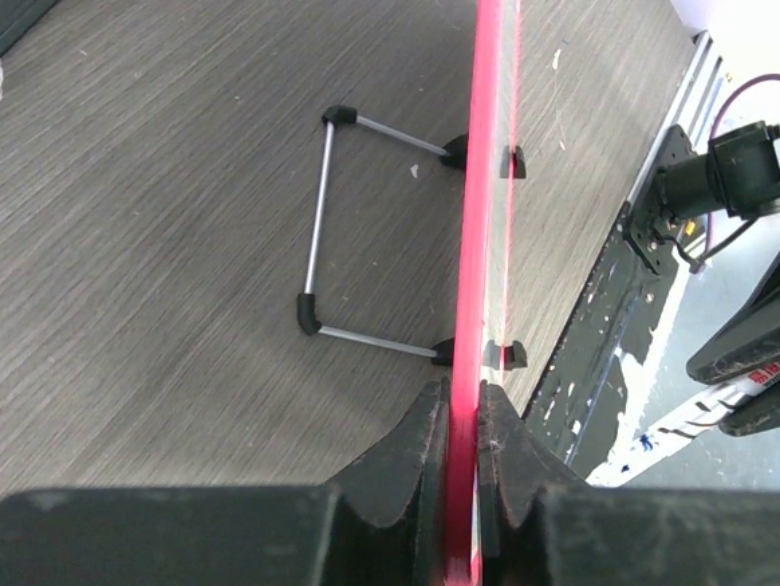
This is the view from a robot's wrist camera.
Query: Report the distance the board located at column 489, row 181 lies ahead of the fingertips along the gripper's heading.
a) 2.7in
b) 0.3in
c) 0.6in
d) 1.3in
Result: d) 1.3in
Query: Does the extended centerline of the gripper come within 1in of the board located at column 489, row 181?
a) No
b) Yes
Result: a) No
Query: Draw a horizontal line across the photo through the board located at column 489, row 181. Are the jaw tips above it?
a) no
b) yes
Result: a) no
